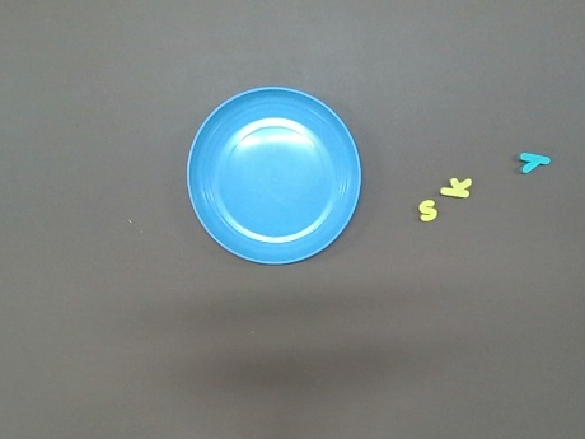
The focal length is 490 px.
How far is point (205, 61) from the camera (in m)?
0.556
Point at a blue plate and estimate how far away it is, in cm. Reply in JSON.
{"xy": [274, 166], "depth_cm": 57.4}
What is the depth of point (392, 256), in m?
0.600
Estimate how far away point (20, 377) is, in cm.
64.6
